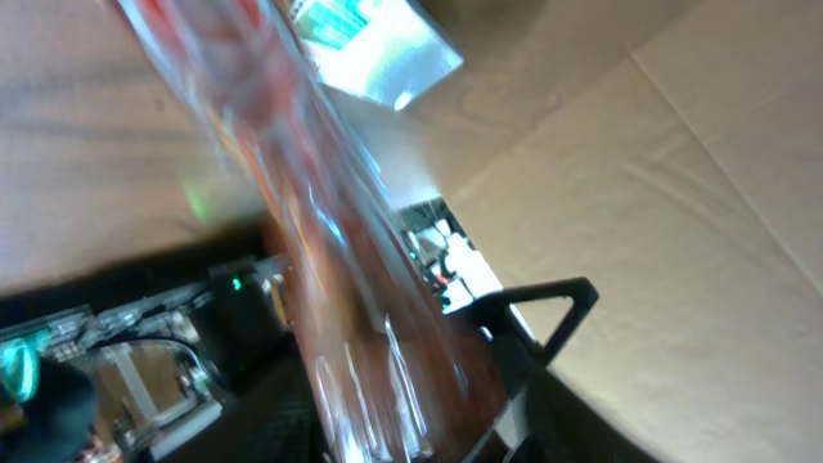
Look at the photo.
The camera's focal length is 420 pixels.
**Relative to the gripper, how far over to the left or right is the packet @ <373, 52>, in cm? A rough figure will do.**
left by 2

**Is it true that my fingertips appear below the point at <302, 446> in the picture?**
no

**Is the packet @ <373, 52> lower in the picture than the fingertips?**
no

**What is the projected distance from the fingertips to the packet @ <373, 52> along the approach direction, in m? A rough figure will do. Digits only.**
0.13

